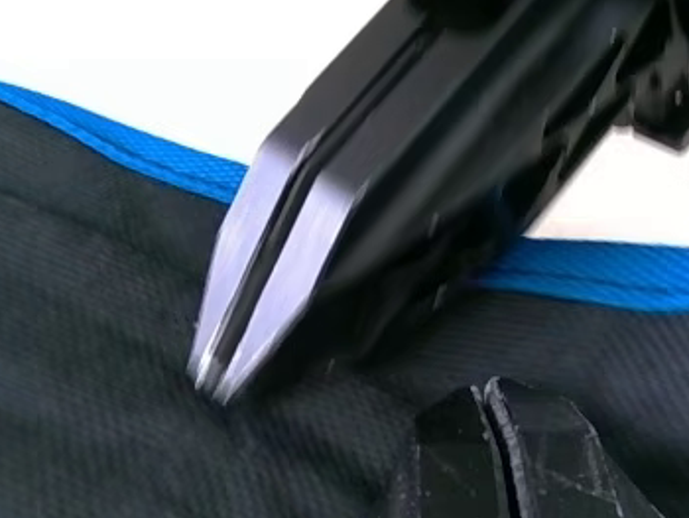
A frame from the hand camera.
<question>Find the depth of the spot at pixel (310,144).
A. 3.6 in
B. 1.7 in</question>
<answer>A.</answer>
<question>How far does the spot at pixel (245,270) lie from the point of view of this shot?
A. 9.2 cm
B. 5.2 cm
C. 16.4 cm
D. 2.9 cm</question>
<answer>A.</answer>
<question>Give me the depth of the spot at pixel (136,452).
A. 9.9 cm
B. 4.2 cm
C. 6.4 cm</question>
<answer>A.</answer>
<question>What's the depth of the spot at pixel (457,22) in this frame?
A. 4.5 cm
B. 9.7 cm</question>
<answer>B.</answer>
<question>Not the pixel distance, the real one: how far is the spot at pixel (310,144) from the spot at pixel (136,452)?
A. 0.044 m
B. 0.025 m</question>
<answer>A.</answer>
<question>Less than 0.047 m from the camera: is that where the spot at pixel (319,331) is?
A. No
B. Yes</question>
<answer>A.</answer>
